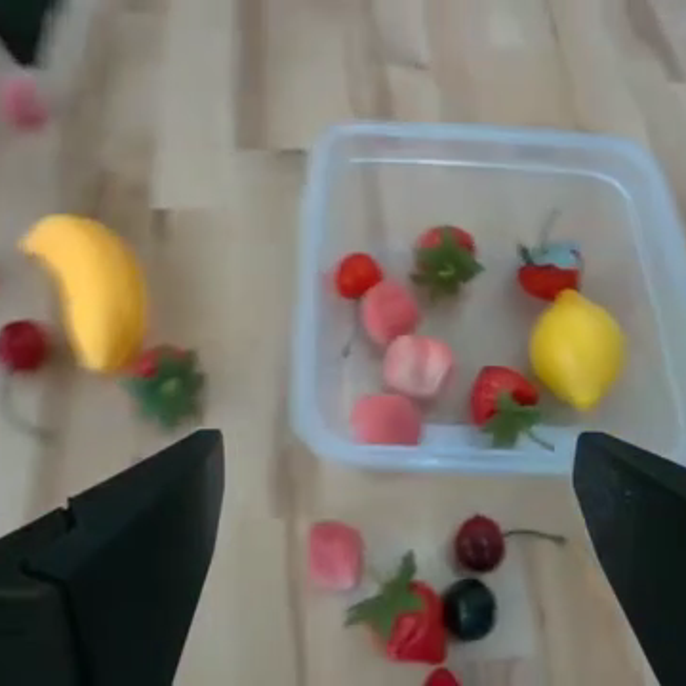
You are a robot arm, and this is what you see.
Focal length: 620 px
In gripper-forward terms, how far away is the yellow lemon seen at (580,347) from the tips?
167 millimetres.

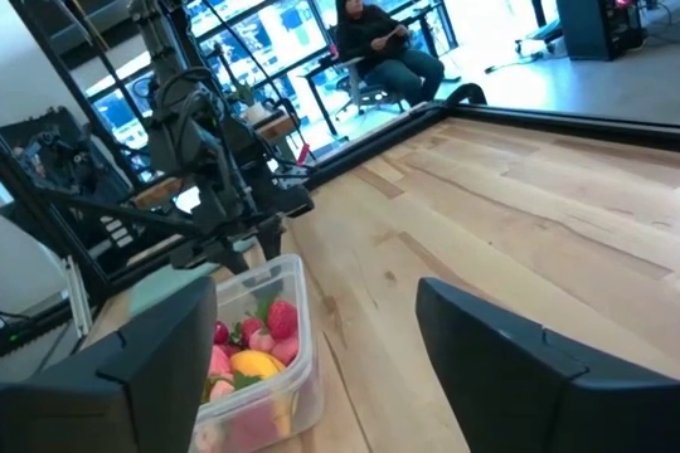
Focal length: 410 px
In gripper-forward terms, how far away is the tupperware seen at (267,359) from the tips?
167 millimetres.

